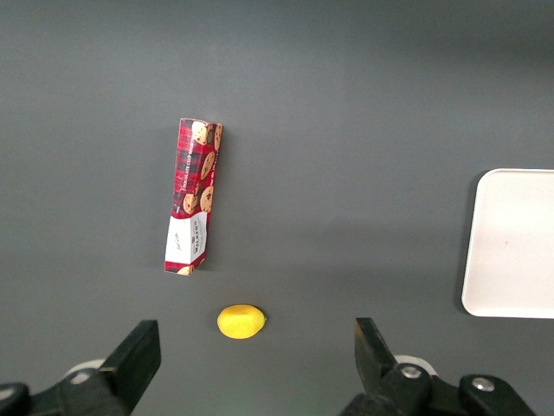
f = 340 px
depth order the spot at pixel (112, 347) vs the spot at pixel (318, 31) - farther: The spot at pixel (112, 347)
depth order the spot at pixel (388, 394) vs the spot at pixel (133, 258) - farther: The spot at pixel (133, 258)
the spot at pixel (112, 347) → the spot at pixel (464, 103) length: 756 mm
Euclidean the spot at pixel (133, 258)–the spot at pixel (459, 157): 572 mm
